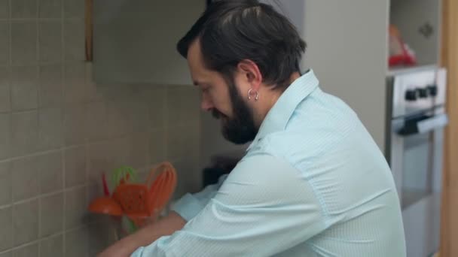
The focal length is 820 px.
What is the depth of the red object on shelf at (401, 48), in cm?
241.4
